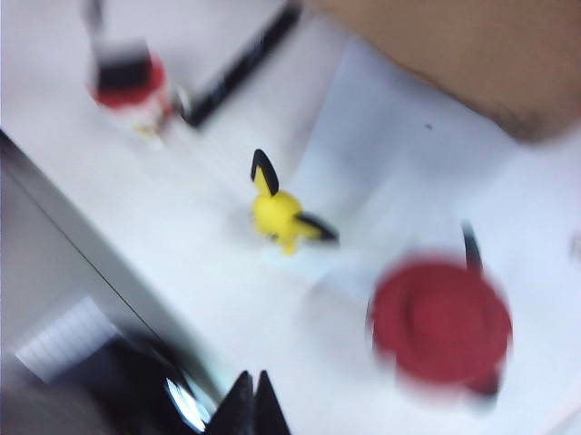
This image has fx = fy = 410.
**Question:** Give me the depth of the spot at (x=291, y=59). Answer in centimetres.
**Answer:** 33.0 cm

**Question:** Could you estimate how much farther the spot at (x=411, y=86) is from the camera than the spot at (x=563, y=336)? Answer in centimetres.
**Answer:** 6.5 cm

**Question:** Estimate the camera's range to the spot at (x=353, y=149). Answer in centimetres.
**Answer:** 29.8 cm

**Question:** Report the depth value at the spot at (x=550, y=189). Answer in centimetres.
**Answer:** 28.4 cm

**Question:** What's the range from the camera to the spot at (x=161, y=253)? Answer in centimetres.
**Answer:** 27.2 cm

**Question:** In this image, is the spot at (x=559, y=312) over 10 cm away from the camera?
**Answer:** yes

